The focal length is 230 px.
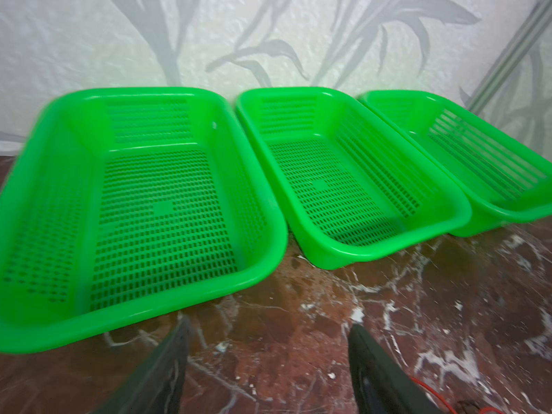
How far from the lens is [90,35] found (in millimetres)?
341

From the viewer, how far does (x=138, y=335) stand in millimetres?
247

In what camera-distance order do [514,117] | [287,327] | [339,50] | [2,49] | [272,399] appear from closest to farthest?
[272,399] → [287,327] → [2,49] → [339,50] → [514,117]

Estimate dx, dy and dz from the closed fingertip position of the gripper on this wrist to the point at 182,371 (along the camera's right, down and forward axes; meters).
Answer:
(-0.032, 0.009, -0.005)

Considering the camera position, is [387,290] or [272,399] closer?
[272,399]

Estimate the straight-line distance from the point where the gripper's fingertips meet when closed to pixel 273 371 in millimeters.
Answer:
193

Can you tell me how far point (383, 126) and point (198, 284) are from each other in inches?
16.44

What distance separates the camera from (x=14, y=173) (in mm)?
234

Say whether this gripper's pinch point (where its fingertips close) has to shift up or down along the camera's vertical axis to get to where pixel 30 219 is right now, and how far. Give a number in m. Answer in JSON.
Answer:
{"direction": "up", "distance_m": 0.038}

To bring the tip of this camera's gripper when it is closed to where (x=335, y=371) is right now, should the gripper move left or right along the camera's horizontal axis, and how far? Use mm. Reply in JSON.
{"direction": "right", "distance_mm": 69}

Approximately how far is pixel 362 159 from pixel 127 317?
45.9 centimetres

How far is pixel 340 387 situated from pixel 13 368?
324mm

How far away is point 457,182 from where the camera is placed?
0.362 m

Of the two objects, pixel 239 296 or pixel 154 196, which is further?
pixel 154 196

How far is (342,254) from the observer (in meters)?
0.244

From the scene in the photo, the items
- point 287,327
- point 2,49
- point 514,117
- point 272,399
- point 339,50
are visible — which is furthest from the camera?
point 514,117

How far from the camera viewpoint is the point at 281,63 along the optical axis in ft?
1.517

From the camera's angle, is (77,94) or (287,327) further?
(77,94)

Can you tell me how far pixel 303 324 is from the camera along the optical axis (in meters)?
0.286

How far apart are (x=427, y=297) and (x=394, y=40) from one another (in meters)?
0.486

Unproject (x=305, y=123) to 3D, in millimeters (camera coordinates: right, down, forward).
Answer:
(67, -180, 539)

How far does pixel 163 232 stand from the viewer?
32.6 cm

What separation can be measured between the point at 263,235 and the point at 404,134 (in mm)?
337

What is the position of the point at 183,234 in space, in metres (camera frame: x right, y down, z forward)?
(-0.136, 0.037, 0.334)

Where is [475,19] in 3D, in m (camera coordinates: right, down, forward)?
(0.444, -0.390, 0.532)

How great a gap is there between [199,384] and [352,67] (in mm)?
591

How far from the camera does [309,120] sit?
0.537 metres
